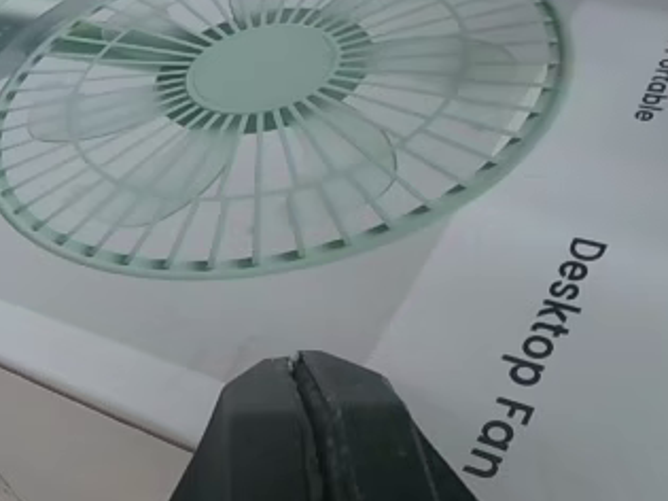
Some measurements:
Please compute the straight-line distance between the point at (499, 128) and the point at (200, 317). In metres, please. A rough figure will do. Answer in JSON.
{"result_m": 0.06}
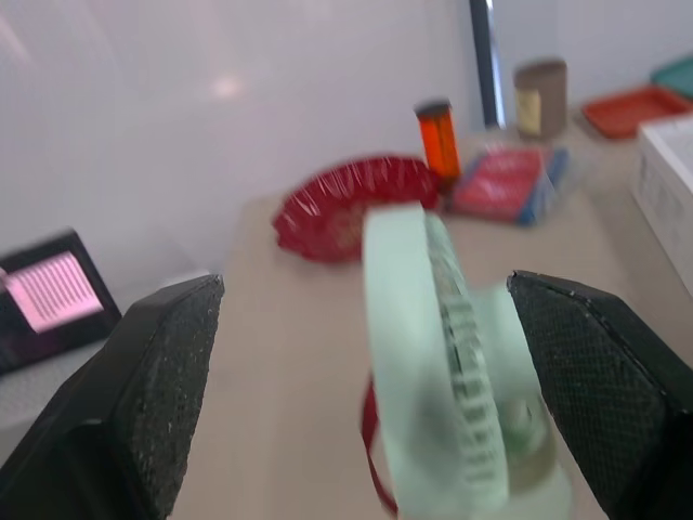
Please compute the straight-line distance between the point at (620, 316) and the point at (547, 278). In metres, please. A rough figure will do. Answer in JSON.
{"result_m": 0.02}
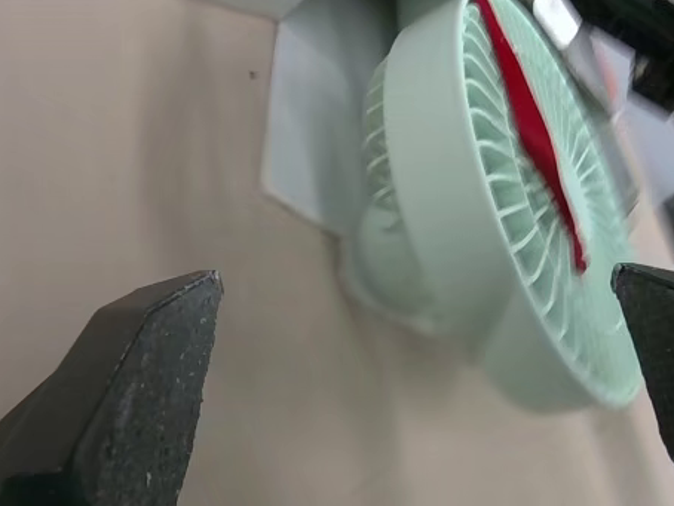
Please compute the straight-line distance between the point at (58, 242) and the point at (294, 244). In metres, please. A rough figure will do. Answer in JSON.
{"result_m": 0.07}
